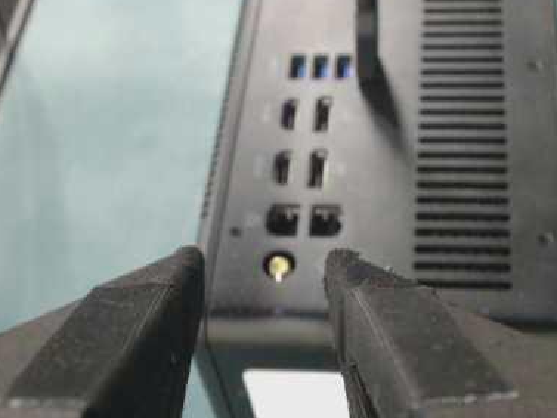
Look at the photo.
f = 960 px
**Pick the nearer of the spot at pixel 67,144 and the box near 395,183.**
The box near 395,183.

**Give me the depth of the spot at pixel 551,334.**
27.1 cm.

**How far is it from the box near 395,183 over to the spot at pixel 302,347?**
6.1 cm.

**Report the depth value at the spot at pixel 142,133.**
57.9 cm.

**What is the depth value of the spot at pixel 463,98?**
32.6 cm.

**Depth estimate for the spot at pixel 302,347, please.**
29.2 cm.

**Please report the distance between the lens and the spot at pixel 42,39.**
64.7 cm.

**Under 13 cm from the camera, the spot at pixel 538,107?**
No.

